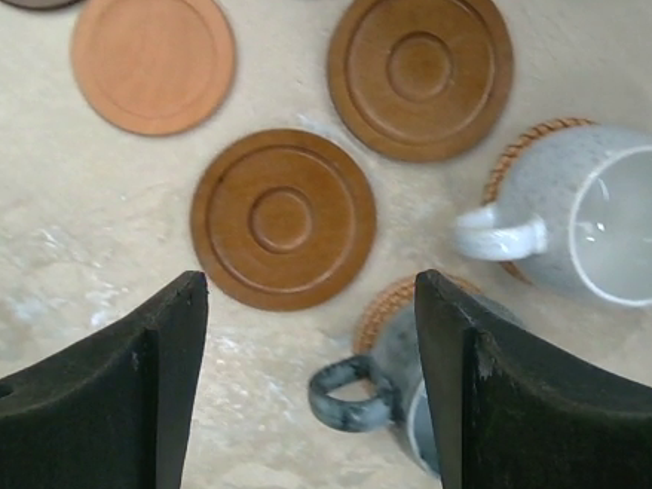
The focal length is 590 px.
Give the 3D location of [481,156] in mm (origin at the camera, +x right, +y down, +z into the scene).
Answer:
(96, -54, 358)

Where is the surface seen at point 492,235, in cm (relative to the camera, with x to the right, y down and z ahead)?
(8.0, -0.4, 28.2)

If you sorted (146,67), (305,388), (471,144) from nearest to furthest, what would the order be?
(146,67)
(471,144)
(305,388)

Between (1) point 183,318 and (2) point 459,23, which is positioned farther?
(2) point 459,23

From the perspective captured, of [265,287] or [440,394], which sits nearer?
[440,394]

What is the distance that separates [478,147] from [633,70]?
0.356 feet

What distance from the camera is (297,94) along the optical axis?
0.339m

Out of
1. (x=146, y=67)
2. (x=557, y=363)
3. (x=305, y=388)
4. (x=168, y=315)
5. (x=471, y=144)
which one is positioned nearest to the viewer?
(x=557, y=363)

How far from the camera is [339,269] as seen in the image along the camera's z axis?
35.3 centimetres

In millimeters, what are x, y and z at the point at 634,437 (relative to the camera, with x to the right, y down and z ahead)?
(26, 16, 49)

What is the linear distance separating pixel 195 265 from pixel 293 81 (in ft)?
0.409

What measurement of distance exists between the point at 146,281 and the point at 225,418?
10.2 cm

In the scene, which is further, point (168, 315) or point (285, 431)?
point (285, 431)

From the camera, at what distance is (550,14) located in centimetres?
34.5

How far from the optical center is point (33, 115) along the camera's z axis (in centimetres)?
32.5

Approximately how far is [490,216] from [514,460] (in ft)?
0.876

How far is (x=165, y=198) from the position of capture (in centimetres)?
34.3

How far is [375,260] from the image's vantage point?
0.365 m

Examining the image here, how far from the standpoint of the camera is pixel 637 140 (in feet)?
0.917

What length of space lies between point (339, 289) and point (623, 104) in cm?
21.1

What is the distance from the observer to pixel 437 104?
34.1 centimetres

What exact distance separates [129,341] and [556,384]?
6.6 centimetres

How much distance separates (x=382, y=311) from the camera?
368 mm
